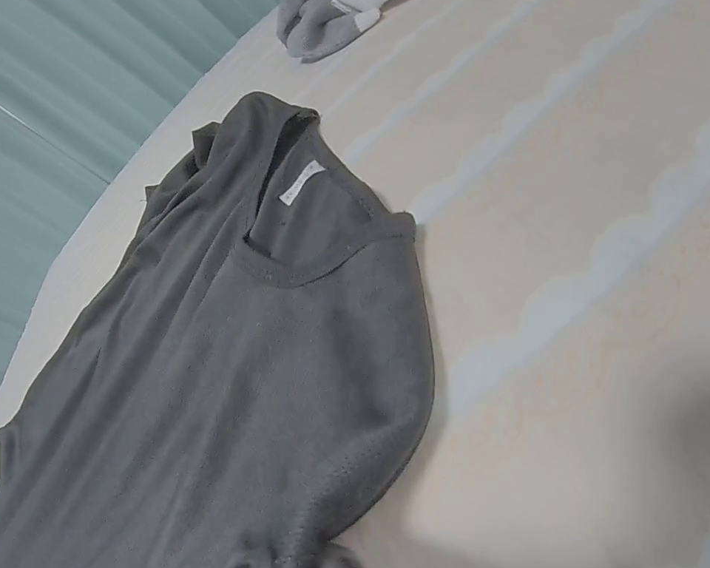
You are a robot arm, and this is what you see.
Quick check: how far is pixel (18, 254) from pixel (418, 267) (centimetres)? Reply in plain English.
~202.1 cm
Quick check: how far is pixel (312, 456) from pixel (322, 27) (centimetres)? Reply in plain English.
~43.4 cm
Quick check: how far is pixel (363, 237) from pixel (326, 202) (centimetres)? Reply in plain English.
~4.7 cm
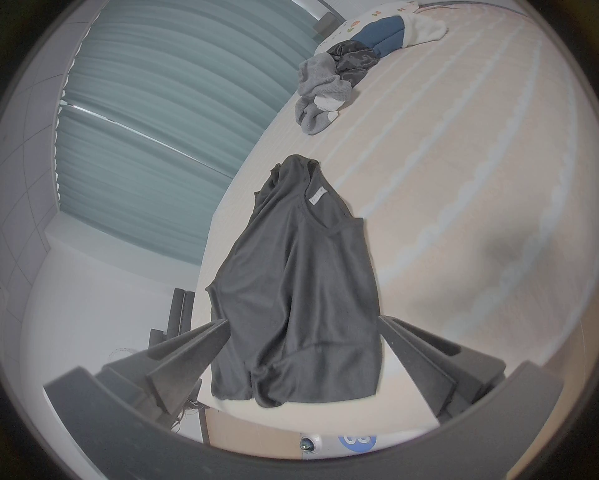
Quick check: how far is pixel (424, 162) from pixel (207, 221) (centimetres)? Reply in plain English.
~213.7 cm
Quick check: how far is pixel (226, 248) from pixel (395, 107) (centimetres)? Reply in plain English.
~64.9 cm
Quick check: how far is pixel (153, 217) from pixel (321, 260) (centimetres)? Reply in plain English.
~232.4 cm
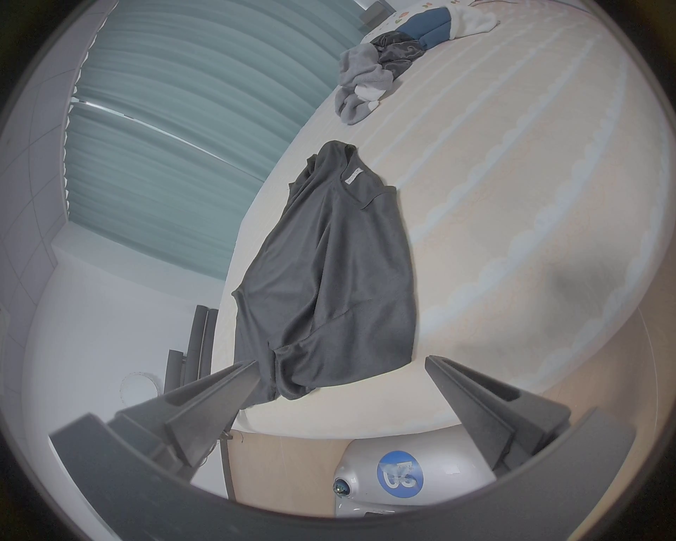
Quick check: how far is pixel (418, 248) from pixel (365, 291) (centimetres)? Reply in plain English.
~6.6 cm
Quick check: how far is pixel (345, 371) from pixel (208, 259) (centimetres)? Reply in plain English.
~254.2 cm
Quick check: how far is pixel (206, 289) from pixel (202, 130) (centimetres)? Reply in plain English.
~192.9 cm
